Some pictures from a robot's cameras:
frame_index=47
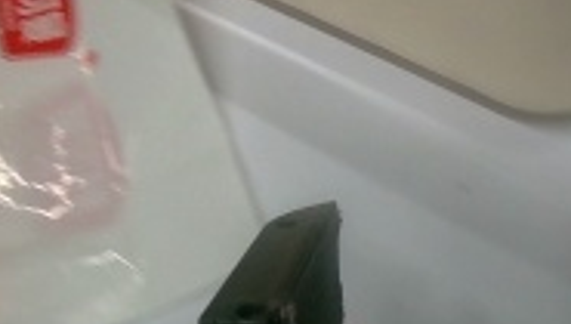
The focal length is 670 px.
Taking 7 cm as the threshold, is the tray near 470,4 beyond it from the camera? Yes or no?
yes
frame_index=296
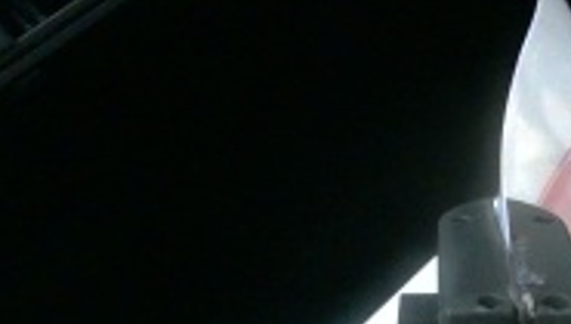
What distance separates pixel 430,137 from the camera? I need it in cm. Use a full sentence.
The camera is separated from pixel 430,137 by 133.4 cm.
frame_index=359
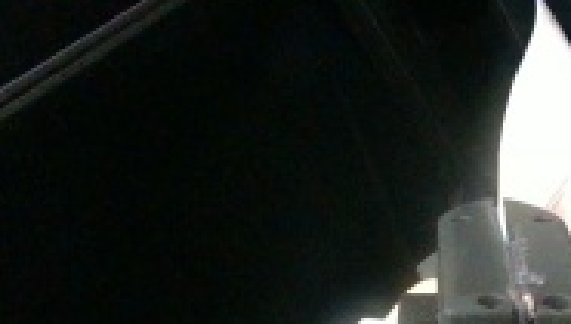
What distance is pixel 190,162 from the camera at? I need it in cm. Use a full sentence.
The distance between the camera and pixel 190,162 comes out to 127.9 cm.
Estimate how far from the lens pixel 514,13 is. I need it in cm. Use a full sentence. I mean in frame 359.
Looking through the camera, pixel 514,13 is about 156.5 cm away.
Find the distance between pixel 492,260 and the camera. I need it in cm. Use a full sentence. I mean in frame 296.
The estimated depth of pixel 492,260 from the camera is 9.0 cm.
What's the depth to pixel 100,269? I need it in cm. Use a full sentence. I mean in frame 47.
The range from the camera to pixel 100,269 is 15.5 cm.
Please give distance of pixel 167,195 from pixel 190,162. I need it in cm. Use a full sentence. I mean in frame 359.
The distance separating pixel 167,195 and pixel 190,162 is roughly 7.4 cm.
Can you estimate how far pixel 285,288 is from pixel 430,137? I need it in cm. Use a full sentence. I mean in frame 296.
As the crow flies, pixel 430,137 to pixel 285,288 is 41.3 cm.
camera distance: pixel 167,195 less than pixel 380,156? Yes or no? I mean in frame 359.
yes
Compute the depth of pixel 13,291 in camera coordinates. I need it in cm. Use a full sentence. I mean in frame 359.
Relative to the camera, pixel 13,291 sits at a depth of 111.2 cm.
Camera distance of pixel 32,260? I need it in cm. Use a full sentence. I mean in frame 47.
From where the picture was taken, pixel 32,260 is about 15.7 cm away.
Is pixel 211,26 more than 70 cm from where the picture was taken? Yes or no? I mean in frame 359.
yes
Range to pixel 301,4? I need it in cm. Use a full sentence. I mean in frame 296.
Pixel 301,4 lies at roughly 121.6 cm from the camera.
